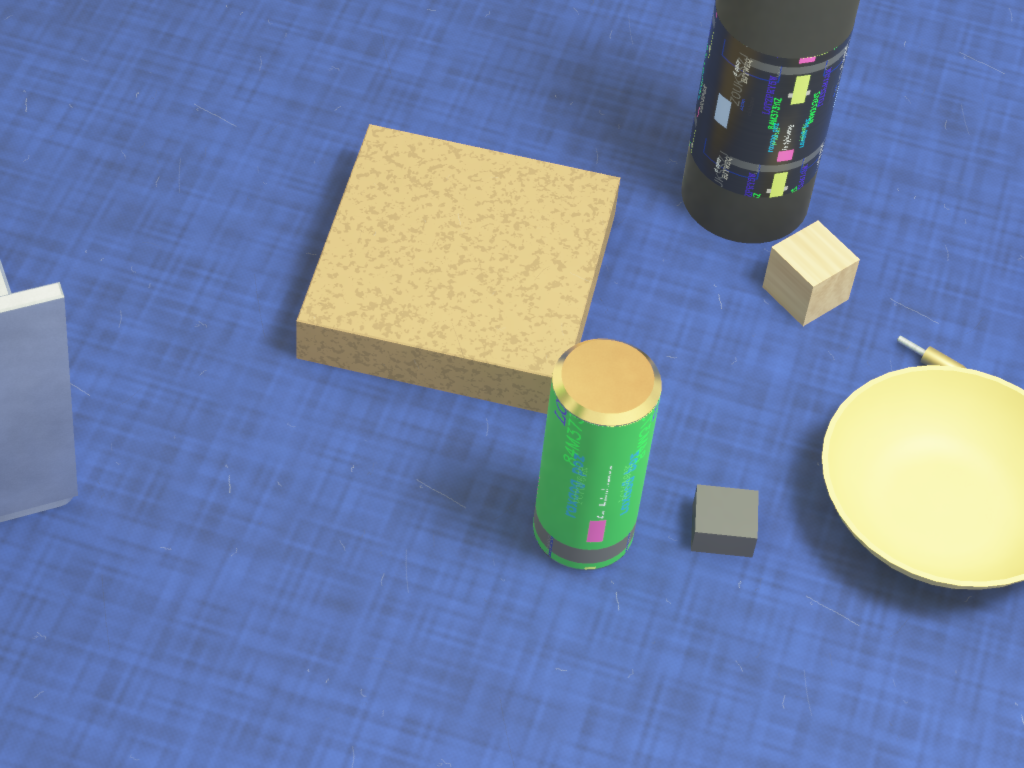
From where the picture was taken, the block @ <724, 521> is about 123 centimeters away.
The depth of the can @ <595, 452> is 114 centimeters.
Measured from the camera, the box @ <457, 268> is 131 centimeters away.
